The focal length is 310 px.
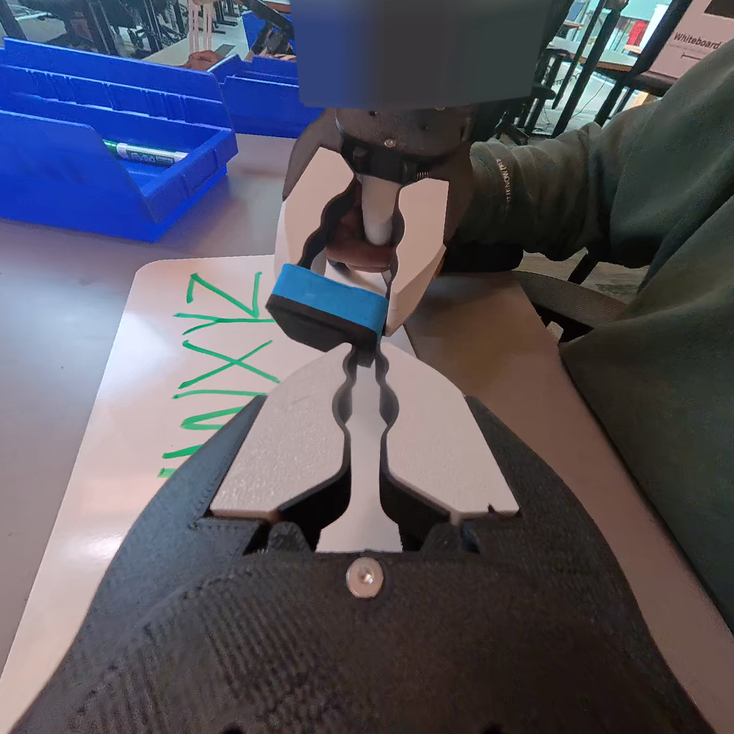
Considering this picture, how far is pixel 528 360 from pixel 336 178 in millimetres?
215

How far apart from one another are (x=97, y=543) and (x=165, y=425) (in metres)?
0.068

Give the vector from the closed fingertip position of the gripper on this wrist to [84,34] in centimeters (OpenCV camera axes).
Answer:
(-259.8, -304.9, 268.5)

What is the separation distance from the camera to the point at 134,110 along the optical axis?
39.3 centimetres

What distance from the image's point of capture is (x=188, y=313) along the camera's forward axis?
26.2 centimetres

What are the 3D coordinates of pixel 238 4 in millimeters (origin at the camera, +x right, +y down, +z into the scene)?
(-1776, -5001, 4252)

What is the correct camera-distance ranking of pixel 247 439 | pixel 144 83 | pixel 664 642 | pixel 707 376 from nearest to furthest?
pixel 247 439
pixel 664 642
pixel 707 376
pixel 144 83

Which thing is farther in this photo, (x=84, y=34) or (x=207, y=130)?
(x=84, y=34)

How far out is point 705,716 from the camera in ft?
0.470

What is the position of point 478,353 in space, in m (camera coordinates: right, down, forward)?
(0.098, -0.012, 0.272)

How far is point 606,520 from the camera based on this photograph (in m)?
0.195

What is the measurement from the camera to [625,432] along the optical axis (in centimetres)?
21.9

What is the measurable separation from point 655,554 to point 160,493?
0.262m

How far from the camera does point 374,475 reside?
0.640 ft

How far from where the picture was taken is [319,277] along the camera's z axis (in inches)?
5.29

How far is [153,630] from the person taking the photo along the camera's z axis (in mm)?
44

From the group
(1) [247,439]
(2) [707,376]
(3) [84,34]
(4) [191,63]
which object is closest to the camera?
(1) [247,439]

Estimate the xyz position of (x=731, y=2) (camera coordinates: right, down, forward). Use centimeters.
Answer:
(51.7, -51.6, 43.7)

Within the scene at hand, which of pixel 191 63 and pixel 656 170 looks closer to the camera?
pixel 656 170

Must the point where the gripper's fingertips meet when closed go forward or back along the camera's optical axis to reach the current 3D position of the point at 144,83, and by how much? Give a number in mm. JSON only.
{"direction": "forward", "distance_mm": 229}

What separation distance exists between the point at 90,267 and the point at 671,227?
1.692 ft

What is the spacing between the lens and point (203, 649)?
0.042m

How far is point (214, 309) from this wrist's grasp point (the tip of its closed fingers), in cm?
18.6

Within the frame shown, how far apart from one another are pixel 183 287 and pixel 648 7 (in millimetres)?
5698

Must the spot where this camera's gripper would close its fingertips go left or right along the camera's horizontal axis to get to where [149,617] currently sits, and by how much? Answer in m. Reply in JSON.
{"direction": "left", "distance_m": 0.032}

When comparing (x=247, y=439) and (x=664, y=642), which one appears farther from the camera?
(x=664, y=642)

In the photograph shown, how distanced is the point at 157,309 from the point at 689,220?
0.436 meters
